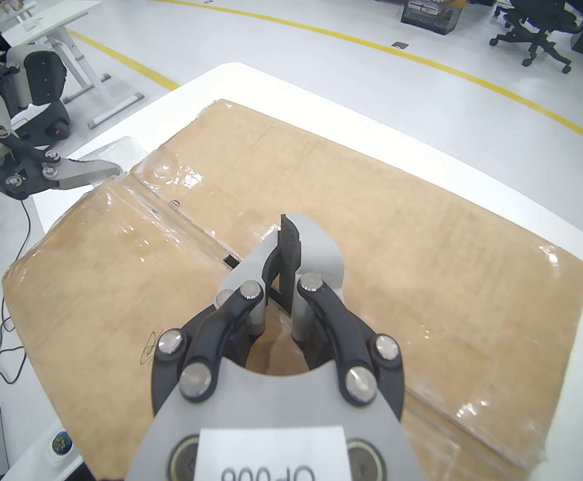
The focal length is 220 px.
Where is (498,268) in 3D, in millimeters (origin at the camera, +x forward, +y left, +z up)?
(111, -119, -18)

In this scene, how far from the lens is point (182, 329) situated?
77 millimetres

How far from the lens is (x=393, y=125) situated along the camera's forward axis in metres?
1.257

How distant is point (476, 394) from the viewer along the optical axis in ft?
0.277

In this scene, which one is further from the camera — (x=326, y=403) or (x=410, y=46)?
(x=410, y=46)

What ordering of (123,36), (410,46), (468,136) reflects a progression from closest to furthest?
(468,136) → (410,46) → (123,36)

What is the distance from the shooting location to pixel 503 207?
0.992ft

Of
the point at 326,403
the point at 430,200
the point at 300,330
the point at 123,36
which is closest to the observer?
the point at 326,403

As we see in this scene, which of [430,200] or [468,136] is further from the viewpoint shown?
[468,136]

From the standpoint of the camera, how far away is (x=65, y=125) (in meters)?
1.485

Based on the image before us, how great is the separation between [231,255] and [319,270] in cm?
6.1

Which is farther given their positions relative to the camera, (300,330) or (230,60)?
(230,60)

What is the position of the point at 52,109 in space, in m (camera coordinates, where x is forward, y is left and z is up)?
(1.341, 1.537, 0.846)

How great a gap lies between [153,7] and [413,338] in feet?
15.926

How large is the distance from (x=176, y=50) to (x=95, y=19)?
9.080 feet

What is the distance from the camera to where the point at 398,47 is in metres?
1.673

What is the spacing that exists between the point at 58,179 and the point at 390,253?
0.244m

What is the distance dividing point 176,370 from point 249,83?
61.8 cm

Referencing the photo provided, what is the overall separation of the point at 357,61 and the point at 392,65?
0.886ft

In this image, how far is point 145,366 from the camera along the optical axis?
109 millimetres

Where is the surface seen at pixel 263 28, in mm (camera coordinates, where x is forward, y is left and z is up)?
(2057, 172, 2056)

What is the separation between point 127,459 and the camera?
3.56 inches

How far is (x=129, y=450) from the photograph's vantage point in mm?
92
